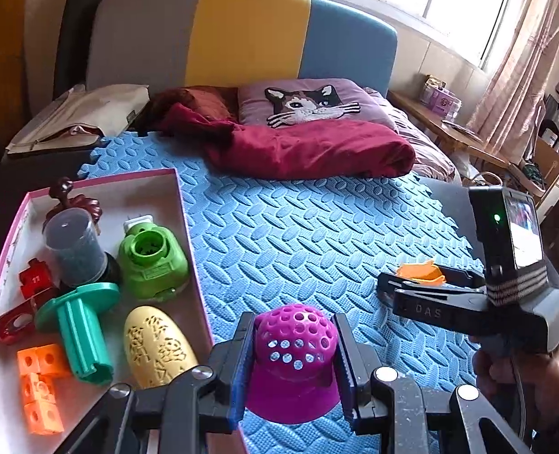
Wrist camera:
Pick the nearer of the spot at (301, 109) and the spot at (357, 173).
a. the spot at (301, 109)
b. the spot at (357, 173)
b
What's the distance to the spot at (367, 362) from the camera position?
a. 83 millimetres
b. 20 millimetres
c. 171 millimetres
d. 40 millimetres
a
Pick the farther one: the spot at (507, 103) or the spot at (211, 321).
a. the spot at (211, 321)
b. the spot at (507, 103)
b
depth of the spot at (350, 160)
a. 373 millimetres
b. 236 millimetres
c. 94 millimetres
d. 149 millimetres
a
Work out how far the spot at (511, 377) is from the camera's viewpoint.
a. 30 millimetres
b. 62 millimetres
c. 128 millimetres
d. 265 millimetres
c
